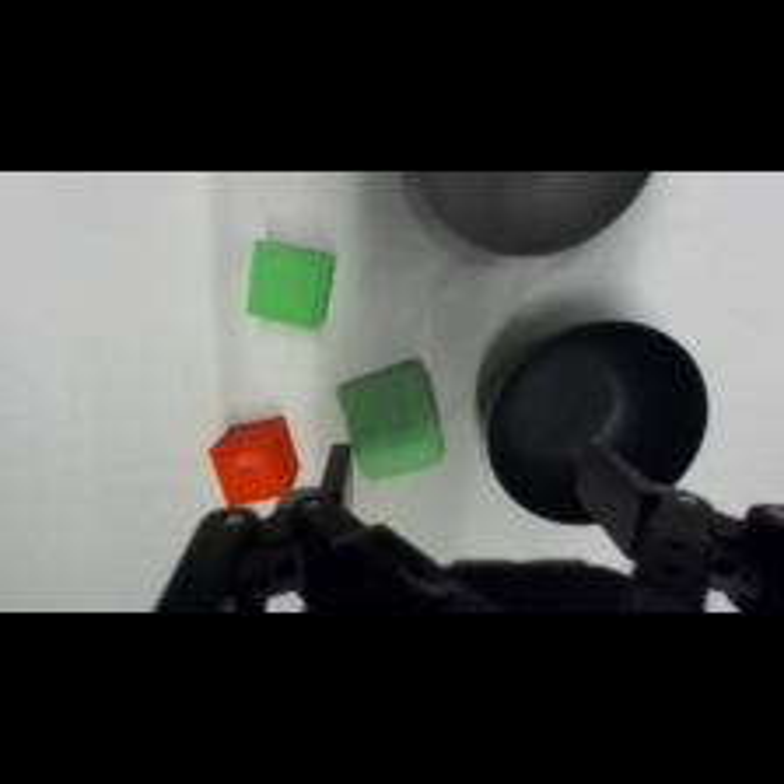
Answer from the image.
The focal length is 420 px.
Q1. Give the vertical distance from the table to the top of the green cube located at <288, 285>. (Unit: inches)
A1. around 2.1 inches

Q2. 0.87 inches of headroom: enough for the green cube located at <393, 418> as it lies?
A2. nope

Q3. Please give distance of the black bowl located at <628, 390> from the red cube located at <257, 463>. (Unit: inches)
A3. around 13.1 inches

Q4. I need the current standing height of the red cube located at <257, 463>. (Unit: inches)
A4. around 2.1 inches

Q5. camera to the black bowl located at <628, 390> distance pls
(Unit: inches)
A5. around 15.0 inches

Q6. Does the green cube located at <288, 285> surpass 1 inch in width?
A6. yep

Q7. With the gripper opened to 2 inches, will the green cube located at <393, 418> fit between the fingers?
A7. nope

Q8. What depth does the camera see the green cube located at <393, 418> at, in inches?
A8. around 14.2 inches

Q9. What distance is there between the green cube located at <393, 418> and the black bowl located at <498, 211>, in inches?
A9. around 7.5 inches

